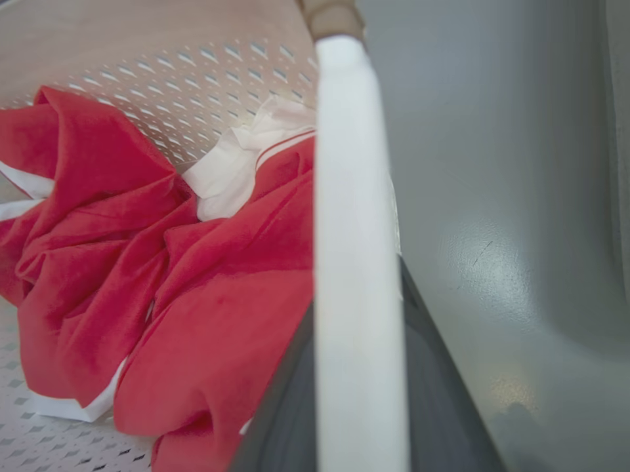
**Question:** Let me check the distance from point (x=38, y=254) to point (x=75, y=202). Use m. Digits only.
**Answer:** 0.033

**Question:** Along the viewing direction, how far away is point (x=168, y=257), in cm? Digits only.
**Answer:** 20.5

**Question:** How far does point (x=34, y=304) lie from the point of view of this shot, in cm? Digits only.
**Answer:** 18.6

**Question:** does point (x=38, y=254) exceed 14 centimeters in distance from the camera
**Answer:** Yes.

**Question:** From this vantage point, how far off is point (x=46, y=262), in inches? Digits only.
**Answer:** 7.1

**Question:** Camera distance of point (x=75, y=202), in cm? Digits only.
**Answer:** 18.5

